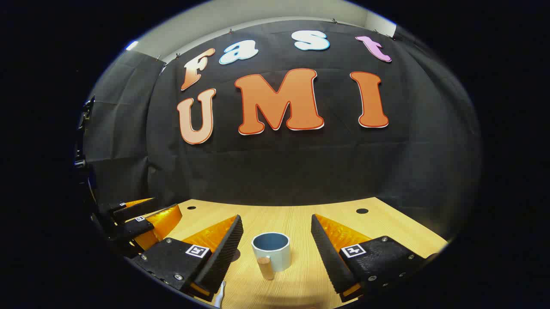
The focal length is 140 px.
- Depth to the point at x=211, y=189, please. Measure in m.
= 0.74
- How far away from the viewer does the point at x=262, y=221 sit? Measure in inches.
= 20
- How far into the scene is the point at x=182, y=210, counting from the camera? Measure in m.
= 0.57
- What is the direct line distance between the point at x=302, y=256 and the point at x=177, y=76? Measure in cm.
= 136
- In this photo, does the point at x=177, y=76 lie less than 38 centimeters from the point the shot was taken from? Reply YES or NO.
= NO.
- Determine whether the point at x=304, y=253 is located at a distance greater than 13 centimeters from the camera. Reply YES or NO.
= YES.
